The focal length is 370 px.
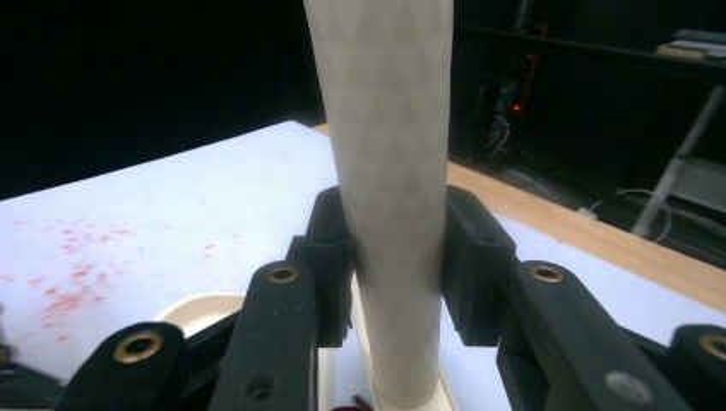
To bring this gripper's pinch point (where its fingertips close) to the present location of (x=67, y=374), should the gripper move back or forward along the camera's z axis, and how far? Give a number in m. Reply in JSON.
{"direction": "forward", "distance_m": 0.098}

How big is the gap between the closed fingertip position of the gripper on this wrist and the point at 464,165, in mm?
1618

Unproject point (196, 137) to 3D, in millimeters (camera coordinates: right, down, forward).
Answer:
(-537, -218, 1199)

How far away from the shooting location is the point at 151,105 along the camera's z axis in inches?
41.70

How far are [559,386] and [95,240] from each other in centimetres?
35.9

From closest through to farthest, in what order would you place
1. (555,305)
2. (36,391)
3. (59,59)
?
(555,305) < (36,391) < (59,59)

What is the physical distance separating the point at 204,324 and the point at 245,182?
0.634 feet

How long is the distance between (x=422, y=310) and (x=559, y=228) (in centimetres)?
33.8

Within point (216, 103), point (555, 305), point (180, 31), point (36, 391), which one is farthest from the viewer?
point (216, 103)

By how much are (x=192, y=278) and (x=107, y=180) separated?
201 millimetres

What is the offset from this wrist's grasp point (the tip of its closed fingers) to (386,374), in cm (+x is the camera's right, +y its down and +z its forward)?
(-0.2, 4.5, 0.0)

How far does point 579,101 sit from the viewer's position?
1.567 m

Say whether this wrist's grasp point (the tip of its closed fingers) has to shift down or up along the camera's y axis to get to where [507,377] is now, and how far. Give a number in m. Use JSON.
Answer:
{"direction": "down", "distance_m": 0.027}

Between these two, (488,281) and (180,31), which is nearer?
(488,281)

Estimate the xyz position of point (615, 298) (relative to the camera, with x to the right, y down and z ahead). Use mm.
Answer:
(189, 70, 276)

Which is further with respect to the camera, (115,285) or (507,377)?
(115,285)

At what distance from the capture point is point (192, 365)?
0.063 m

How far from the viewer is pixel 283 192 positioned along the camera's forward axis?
386 mm

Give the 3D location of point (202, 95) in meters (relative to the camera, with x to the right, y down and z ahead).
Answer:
(-0.504, -0.348, 1.172)

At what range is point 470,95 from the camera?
4.867 ft

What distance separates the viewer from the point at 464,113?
1.528 m

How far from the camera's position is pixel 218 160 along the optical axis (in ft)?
1.449

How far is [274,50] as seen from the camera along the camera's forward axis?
1.320m

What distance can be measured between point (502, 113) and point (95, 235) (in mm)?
1790

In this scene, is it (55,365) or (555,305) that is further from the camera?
(55,365)

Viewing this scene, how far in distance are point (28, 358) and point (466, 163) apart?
1613 millimetres

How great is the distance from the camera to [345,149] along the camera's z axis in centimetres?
7.3
